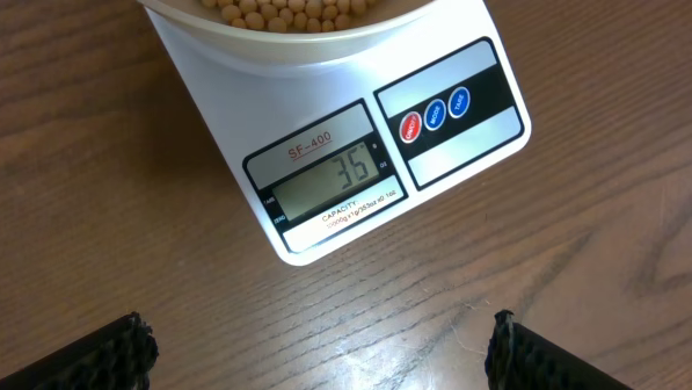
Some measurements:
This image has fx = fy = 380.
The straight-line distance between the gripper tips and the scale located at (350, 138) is 11.7 cm.
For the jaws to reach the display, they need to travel 1.3 cm right, 0.6 cm up and 10.9 cm forward.
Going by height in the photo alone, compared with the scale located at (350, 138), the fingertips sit lower.
